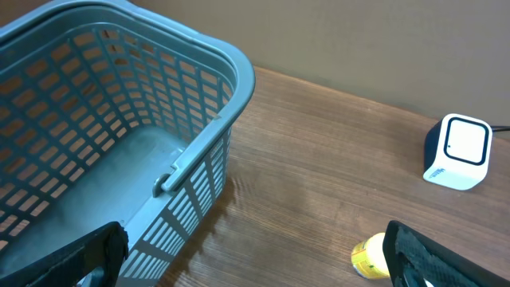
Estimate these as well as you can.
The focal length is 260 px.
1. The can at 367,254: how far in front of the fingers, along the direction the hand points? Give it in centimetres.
19.8 cm
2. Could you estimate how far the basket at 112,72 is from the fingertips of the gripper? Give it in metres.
0.419 m
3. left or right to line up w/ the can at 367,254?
right
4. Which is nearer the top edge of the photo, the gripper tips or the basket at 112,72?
the basket at 112,72
